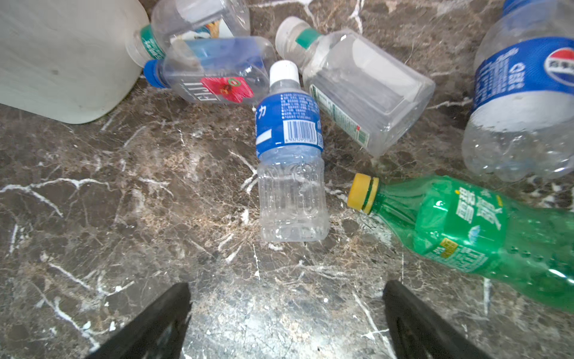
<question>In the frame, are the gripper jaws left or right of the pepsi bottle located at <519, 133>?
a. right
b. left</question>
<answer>b. left</answer>
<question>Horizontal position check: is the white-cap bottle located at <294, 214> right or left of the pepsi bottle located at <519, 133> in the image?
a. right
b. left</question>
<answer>b. left</answer>
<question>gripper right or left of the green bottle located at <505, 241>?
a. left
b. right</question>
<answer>a. left</answer>
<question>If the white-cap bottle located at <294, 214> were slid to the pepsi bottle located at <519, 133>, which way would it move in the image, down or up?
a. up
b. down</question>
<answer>a. up</answer>
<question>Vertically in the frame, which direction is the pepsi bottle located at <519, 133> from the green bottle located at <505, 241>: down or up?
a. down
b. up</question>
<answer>b. up</answer>
